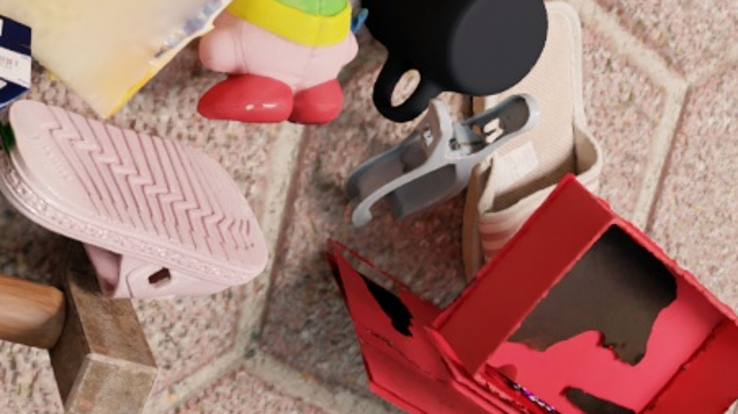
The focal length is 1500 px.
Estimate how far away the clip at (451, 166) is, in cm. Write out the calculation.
Edges: (360, 226), (513, 94)
Real size ≈ 12.9 cm
Size in the image = √((513 - 360)² + (226 - 94)²) = 202 px
Depth = focal length · real size / size in the image = 1500 · 12.9 / 202 = 95.8 cm
